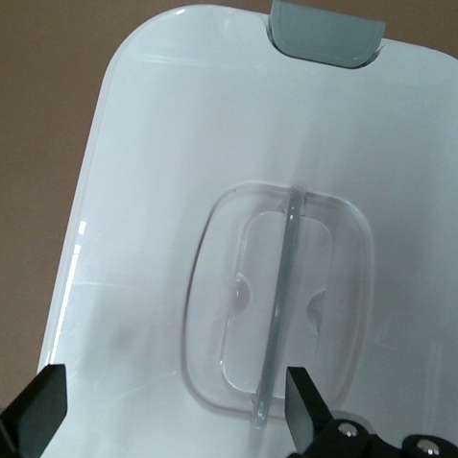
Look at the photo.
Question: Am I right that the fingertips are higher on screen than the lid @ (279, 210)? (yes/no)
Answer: No.

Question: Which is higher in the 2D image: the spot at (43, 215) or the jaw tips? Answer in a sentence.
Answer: In the 2D image, the spot at (43, 215) appears higher than the jaw tips.

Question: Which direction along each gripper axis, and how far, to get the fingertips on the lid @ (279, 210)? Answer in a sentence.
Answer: Using the gripper's own axes, the move from the fingertips to the lid @ (279, 210) is 54 millimeters to the right, 71 millimeters up and 49 millimeters forward.

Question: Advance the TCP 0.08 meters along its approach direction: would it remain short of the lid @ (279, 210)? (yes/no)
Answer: no

